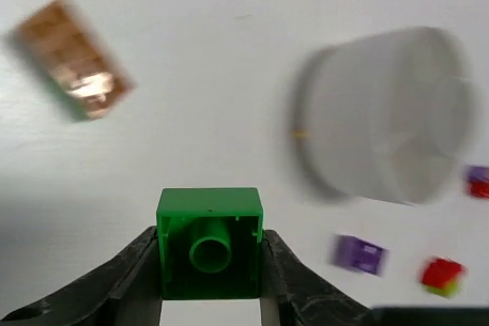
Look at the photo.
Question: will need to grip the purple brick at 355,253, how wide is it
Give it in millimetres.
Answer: 30

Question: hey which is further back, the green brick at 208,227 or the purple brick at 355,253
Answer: purple brick

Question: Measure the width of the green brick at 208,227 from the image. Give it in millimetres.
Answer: 31

